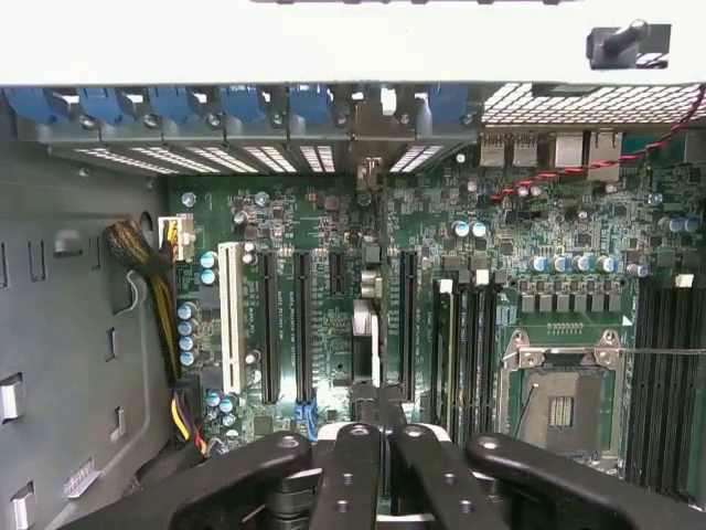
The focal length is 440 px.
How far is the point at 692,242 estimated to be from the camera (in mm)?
255

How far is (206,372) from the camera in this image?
255mm

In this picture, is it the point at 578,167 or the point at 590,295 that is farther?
the point at 590,295

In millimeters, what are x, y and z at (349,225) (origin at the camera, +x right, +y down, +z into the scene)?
(-2, -26, 251)

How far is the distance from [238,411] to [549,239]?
0.692 feet

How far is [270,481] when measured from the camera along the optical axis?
0.095 meters

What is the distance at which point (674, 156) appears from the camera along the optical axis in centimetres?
24.1

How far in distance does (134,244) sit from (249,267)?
7.6 centimetres

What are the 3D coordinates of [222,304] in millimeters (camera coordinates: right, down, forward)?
(-72, 19, 241)

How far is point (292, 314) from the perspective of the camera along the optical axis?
10.04 inches

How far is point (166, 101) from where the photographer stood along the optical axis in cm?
12.3

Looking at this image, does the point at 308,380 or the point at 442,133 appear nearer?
the point at 442,133

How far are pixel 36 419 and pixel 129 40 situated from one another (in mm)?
130

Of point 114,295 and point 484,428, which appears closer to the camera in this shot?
point 114,295

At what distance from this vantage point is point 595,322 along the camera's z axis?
0.259m

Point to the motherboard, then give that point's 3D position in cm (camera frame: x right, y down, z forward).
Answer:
(332, 211), at (-1.1, -3.4, 25.0)

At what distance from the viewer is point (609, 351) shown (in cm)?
25.9

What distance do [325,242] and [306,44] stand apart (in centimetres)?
15.8

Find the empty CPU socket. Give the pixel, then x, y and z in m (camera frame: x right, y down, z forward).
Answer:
(563,391), at (0.129, 0.074, 0.262)

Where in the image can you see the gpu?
(373,332)
